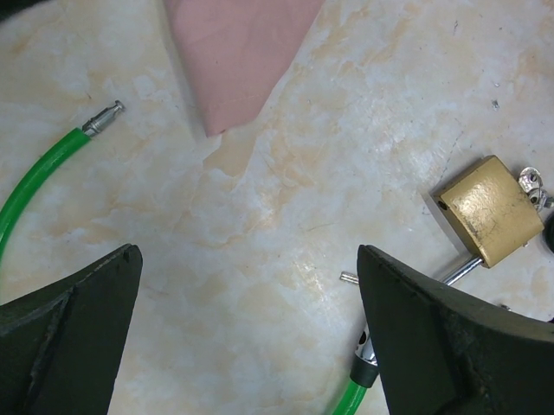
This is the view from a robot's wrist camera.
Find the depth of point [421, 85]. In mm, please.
282
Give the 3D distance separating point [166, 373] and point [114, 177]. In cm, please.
15.2
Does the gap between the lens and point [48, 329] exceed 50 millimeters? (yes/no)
yes
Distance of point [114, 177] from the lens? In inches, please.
10.3
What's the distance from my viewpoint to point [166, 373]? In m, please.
0.275
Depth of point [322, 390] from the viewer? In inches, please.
11.4
